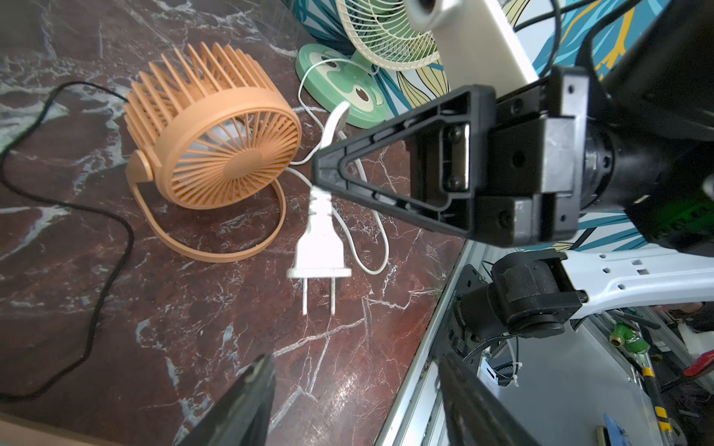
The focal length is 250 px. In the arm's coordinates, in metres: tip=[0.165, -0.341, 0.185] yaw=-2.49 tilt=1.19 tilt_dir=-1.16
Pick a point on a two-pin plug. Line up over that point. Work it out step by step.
Two-pin plug: pixel (319, 251)
Spot straight below the gripper: (250, 398)
Offset right in the picture ≈ -0.019 m (as if seen from straight overhead; perspective puts the point's pixel right of the landing spot)
Offset up in the picture ≈ 0.041 m
Picture right, in the arm's axes = (cos(yaw), sin(yaw)) = (cos(-2.49), sin(-2.49)) = (-0.795, -0.606)
Picture up, in the arm's axes = (-sin(yaw), cos(yaw)) = (0.606, -0.795)
Move = offset right * picture right + offset up * picture up = -0.019 * (-0.795, -0.606) + 0.041 * (0.606, -0.795) = (0.040, -0.021) m
New position = tip + move = (0.165, -0.341) + (0.040, -0.021) = (0.205, -0.362) m
Length of the move = sqrt(0.040^2 + (-0.021)^2) = 0.045 m
Already lined up (within 0.02 m)? 0.045 >= 0.02, so no
